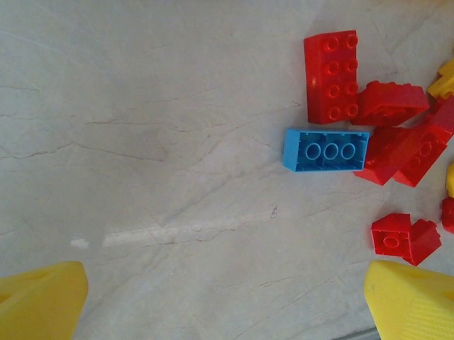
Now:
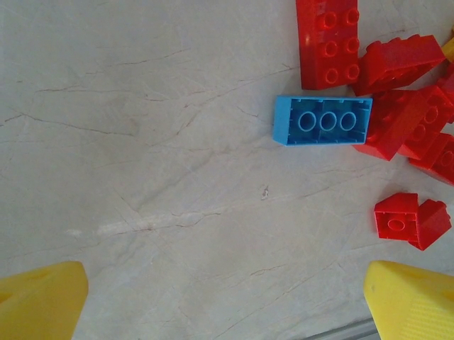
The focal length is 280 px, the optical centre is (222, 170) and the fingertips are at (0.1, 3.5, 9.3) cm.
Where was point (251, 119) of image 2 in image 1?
[263, 148]
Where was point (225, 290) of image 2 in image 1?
[236, 300]
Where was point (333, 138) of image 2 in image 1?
[335, 165]
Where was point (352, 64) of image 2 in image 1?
[352, 104]
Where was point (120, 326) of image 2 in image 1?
[141, 331]
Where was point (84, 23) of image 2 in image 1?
[129, 68]
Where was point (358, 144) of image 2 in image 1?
[357, 170]
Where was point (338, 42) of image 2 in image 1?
[340, 85]
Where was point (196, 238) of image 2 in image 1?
[212, 251]
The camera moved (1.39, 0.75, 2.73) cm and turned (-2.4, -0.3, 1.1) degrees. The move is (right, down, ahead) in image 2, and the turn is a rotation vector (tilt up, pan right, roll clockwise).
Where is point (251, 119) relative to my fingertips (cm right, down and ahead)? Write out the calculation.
Same point in image 1: (263, 148)
Lens distortion: small
Without the rotation = (263, 148) rotated by (2.4, 0.3, -1.1) degrees = (264, 135)
Parallax in y = 135 - 119 = 16 px
Pixels from centre = 135 - 170 = -35 px
Depth = (focal length * move down - pixels from centre * move ahead) / parallax = (280 * 0.75 - (-35) * 2.73) / 16 = (210 - (-95.55)) / 16 = 305.55 / 16 = 19.1 cm
Right of the camera = (x - centre x) * depth / focal length = (251 - 222) * 19.1 / 280 = 2.0 cm
Down from the camera = (y - centre y) * depth / focal length = (119 - 170) * 19.1 / 280 = -3.5 cm
From the fingertips = (right, down, depth) - fingertips = (2.0, -3.5, 19.1) - (0.1, 3.5, 9.3) = (1.9, -7.0, 9.8) cm
Between the fingers? no
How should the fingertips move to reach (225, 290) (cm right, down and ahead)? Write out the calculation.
Same point in image 1: (236, 300)
Lens distortion: small
Without the rotation = (236, 300) rotated by (2.4, 0.3, -1.1) degrees = (240, 286)
Parallax in x = 240 - 225 = 15 px
Pixels from centre = 240 - 222 = 18 px
Depth = (focal length * move right - pixels from centre * move ahead) / parallax = (280 * 1.39 - 18 * 2.73) / 15 = (389.2 - 49.14) / 15 = 340.06 / 15 = 22.7 cm
Right of the camera = (x - centre x) * depth / focal length = (225 - 222) * 22.7 / 280 = 0.2 cm
Down from the camera = (y - centre y) * depth / focal length = (290 - 170) * 22.7 / 280 = 9.7 cm
From the fingertips = (right, down, depth) - fingertips = (0.2, 9.7, 22.7) - (0.1, 3.5, 9.3) = (0.1, 6.2, 13.4) cm
Between the fingers? no
